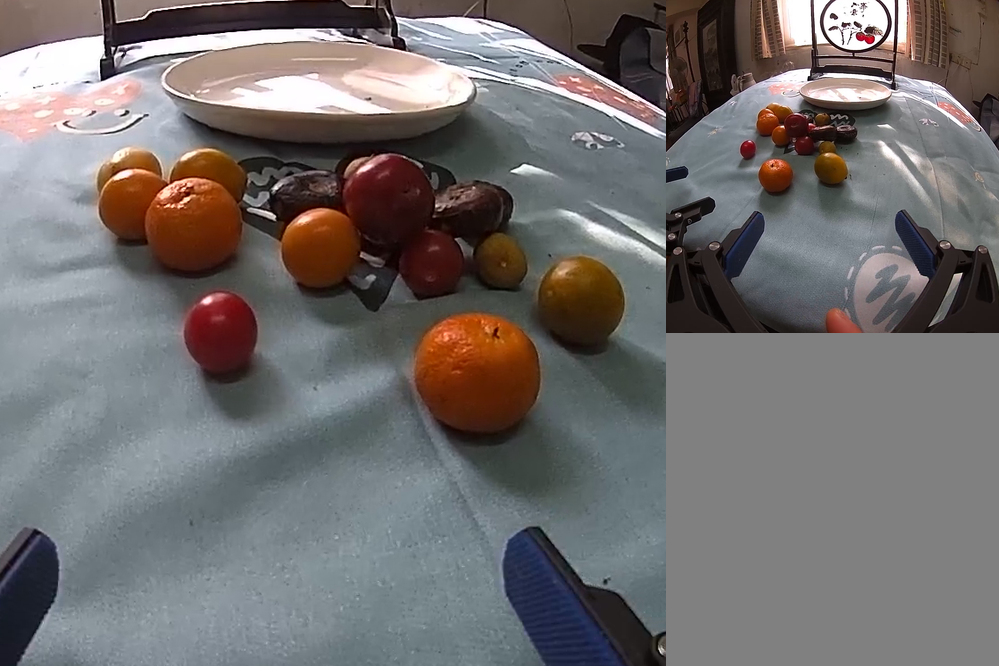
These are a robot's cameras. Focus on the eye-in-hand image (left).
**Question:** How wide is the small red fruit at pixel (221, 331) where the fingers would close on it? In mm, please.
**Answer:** 27 millimetres

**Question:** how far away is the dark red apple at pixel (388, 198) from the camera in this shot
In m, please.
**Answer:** 0.217 metres

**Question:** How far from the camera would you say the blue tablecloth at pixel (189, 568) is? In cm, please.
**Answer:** 14.8 centimetres

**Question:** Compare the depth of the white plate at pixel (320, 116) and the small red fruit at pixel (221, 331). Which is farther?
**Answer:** the white plate

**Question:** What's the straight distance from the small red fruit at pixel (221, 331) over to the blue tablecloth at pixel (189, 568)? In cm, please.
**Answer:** 8.5 centimetres

